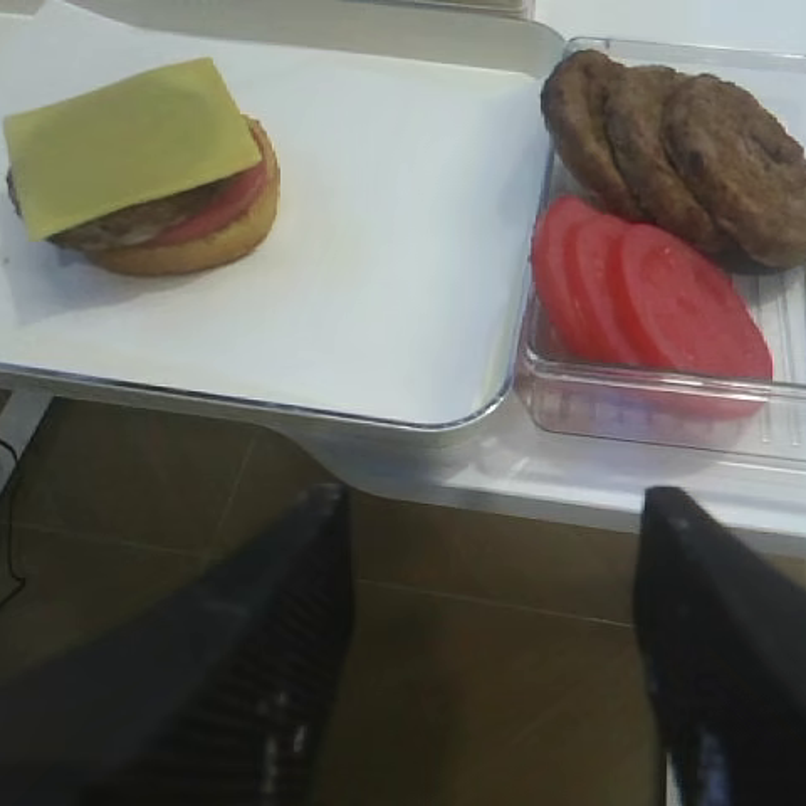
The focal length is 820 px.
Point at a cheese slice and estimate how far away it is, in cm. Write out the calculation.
Position in the image: (162, 133)
Edges: (14, 181), (236, 106)
Span in the image = √((236 − 14)² + (181 − 106)²) = 234 px
True span ≈ 9.0 cm
Distance from the camera = focal length × true span / span in the image = 820 × 9.0 / 234 = 31.5 cm
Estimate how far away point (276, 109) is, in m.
0.416
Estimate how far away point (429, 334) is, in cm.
33.2
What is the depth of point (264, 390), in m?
0.315
